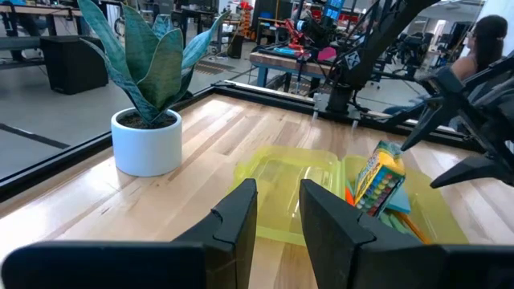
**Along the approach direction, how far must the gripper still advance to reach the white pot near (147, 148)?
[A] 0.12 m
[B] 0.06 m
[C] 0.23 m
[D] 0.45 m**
[C] 0.23 m

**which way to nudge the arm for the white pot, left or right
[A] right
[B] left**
[B] left

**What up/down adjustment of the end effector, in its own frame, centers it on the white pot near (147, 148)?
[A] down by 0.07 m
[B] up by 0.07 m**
[A] down by 0.07 m

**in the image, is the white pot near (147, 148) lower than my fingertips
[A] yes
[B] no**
[B] no

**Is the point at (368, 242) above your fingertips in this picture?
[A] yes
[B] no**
[B] no

